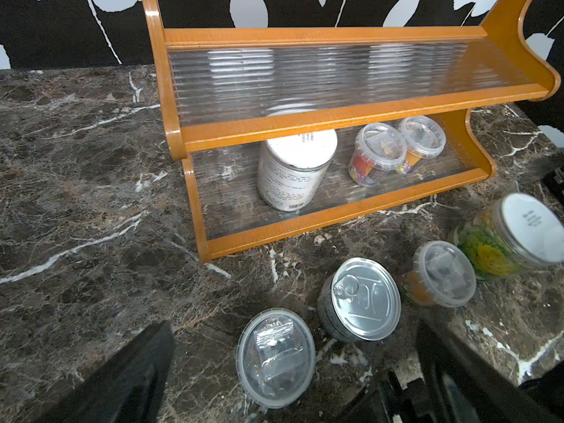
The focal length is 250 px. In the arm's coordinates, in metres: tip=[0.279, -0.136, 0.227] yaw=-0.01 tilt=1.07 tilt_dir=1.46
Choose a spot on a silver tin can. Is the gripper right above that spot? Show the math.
Silver tin can: at (359, 299)
Going straight down, the gripper lands at: (262, 354)
Gap right in the image ≈ 0.096 m
Gap up in the image ≈ 0.046 m
Image right, in the arm's axes = (cos(yaw), sin(yaw)) = (cos(-0.01), sin(-0.01)) = (1.000, -0.010)
Image up, in the arm's axes = (-sin(yaw), cos(yaw)) = (0.010, 1.000)
Move = gap right × image right + gap up × image up = 0.096 × (1.000, -0.010) + 0.046 × (0.010, 1.000) = (0.096, 0.045) m
Goal = tip + move = (0.279, -0.136) + (0.096, 0.045) = (0.375, -0.091) m
Length of the move = √(0.096² + 0.045²) = 0.106 m
Lined up (within 0.02 m)? 0.106 ≥ 0.02, so no
